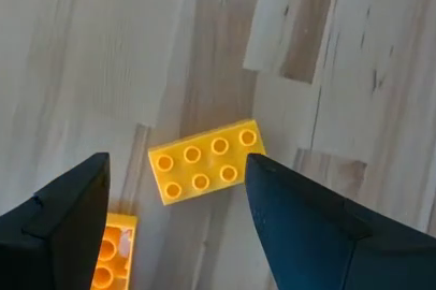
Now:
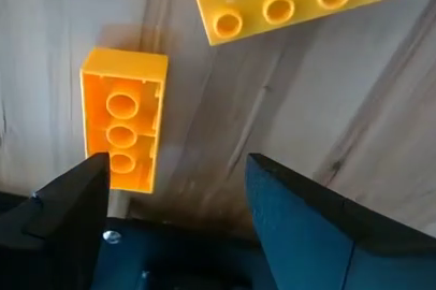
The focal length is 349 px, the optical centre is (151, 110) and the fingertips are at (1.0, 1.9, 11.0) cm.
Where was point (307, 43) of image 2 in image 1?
[226, 208]
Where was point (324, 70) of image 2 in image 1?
[240, 229]
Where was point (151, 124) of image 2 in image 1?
[124, 264]
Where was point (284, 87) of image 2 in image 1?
[216, 243]
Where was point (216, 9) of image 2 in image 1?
[166, 181]
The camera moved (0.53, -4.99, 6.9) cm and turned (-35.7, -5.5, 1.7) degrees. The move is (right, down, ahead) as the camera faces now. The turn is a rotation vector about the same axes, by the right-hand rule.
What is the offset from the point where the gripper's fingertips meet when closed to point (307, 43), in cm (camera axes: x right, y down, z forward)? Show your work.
Match in image 1: (226, 208)
Lens distortion: small
With the camera's turn undone = (226, 208) rotated by (35.7, 5.5, -1.7) degrees = (265, -21)
Parallax in y = -21 - 43 = -64 px
Pixels from centre = -21 - 110 = -131 px
Depth = (focal length * move down - pixels from centre * move ahead) / parallax = (349 * (-4.99) - (-131) * 6.9) / (-64) = (-1741.51 - (-903.9)) / (-64) = -837.61 / (-64) = 13.1 cm
Right of the camera = (x - centre x) * depth / focal length = (307 - 151) * 13.1 / 349 = 5.9 cm
Down from the camera = (y - centre y) * depth / focal length = (43 - 110) * 13.1 / 349 = -2.5 cm
From the fingertips = (right, down, depth) - fingertips = (5.9, -2.5, 13.1) - (1.0, 1.9, 11.0) = (4.9, -4.4, 2.1) cm
If I closed now, would that point be between the fingertips? no
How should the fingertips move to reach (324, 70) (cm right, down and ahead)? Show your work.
Match in image 1: (240, 229)
Lens distortion: small
With the camera's turn undone = (240, 229) rotated by (35.7, 5.5, -1.7) degrees = (277, 1)
Parallax in y = 1 - 70 = -69 px
Pixels from centre = 1 - 110 = -109 px
Depth = (focal length * move down - pixels from centre * move ahead) / parallax = (349 * (-4.99) - (-109) * 6.9) / (-69) = (-1741.51 - (-752.1)) / (-69) = -989.41 / (-69) = 14.3 cm
Right of the camera = (x - centre x) * depth / focal length = (324 - 151) * 14.3 / 349 = 7.1 cm
Down from the camera = (y - centre y) * depth / focal length = (70 - 110) * 14.3 / 349 = -1.6 cm
From the fingertips = (right, down, depth) - fingertips = (7.1, -1.6, 14.3) - (1.0, 1.9, 11.0) = (6.1, -3.5, 3.3) cm
If I closed now, would that point be between the fingertips? no
